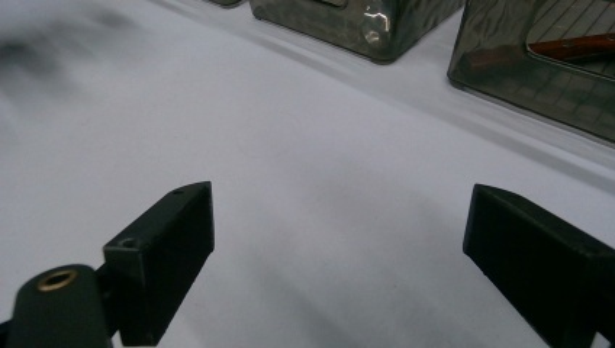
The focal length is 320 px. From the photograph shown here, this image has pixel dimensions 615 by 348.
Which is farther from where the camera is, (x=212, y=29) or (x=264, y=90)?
(x=212, y=29)

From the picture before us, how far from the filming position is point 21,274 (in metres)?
0.148

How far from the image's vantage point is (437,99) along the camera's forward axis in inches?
7.46

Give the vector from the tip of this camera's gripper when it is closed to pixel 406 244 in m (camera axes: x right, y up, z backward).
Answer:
(0.034, -0.023, -0.022)

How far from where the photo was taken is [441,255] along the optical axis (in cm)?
12.9

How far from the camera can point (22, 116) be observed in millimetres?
231

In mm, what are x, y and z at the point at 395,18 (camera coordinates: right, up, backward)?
(55, 98, -197)

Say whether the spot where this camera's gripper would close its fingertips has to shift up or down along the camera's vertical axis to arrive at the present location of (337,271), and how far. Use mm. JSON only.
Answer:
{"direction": "down", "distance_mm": 34}

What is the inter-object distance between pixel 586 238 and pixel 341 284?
0.083 metres

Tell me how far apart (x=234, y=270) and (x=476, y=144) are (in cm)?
13.7

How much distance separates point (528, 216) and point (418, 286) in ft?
0.200

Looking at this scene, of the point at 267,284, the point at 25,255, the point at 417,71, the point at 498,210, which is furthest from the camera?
the point at 417,71

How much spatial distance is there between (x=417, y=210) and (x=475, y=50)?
0.332 ft

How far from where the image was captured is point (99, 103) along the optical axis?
9.06 inches

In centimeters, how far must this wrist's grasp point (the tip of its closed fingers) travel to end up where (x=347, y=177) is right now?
5.0

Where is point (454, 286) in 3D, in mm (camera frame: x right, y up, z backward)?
(57, -44, -122)

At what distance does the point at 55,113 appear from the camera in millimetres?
229

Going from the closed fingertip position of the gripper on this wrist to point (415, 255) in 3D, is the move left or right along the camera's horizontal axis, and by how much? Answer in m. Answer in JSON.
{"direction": "right", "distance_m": 0.036}

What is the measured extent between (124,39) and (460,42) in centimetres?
28.5

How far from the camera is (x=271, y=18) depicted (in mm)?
269

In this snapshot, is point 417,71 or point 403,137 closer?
point 403,137

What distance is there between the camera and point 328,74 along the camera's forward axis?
0.716 feet

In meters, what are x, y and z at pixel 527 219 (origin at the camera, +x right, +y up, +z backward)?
(0.051, -0.011, -0.073)

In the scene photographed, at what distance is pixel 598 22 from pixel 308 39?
0.204 meters

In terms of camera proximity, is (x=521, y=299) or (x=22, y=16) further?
(x=22, y=16)

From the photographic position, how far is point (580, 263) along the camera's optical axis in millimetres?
61

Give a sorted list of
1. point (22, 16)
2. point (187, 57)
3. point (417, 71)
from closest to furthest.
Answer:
point (417, 71) → point (187, 57) → point (22, 16)
